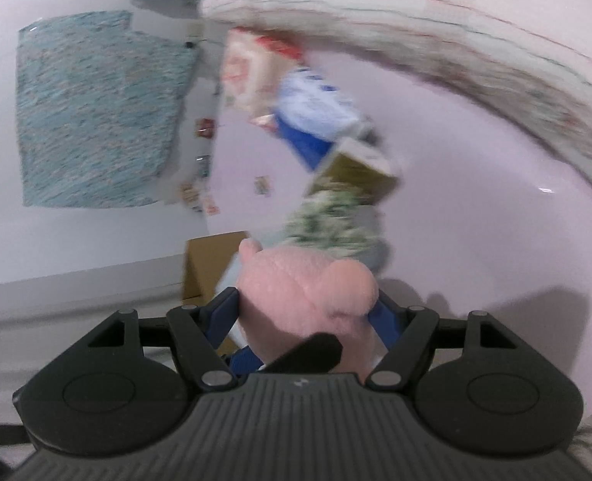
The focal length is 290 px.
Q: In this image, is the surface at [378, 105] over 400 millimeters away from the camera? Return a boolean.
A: false
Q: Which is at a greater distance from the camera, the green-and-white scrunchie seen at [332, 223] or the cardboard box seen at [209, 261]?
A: the cardboard box
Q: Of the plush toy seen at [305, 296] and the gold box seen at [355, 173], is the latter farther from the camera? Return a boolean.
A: true
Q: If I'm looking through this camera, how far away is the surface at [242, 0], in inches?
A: roughly 9.8 inches
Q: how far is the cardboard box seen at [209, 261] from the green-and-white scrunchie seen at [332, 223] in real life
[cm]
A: roughly 30.4 centimeters
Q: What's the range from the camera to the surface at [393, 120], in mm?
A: roughly 219 millimeters
